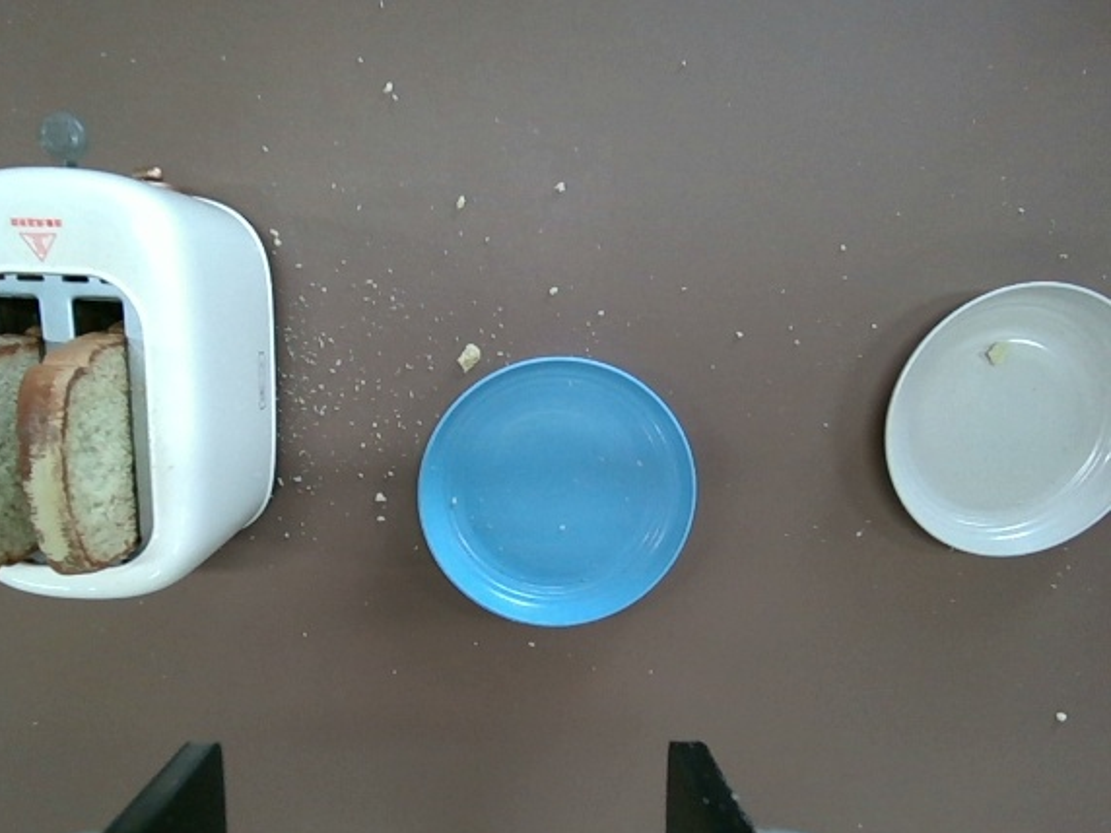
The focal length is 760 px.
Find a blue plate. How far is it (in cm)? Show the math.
Location: (556, 466)
Endpoints: (460, 588), (653, 394)
Span in the image = sqrt((653 - 460)^2 + (588 - 394)^2) = 274 px
True span ≈ 19.7 cm
Depth = focal length * true span / span in the image = 760 * 19.7 / 274 = 54.6 cm
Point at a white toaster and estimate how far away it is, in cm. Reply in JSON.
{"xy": [59, 251], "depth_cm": 36.1}
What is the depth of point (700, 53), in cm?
49.5
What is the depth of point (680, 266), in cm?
52.6
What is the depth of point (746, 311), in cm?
53.4
